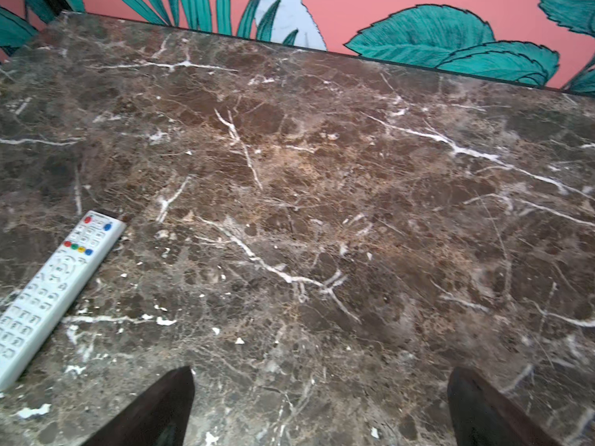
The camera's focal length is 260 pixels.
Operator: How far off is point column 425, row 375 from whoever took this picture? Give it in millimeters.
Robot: Around 238 mm
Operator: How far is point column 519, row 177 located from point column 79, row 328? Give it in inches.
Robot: Around 21.5 in
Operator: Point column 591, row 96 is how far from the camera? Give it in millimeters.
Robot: Around 367 mm
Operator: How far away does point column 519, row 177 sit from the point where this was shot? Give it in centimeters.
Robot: Around 31.8 cm
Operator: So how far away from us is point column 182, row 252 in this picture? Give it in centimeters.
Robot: Around 32.9 cm
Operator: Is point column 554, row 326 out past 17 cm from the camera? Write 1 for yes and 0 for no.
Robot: 1
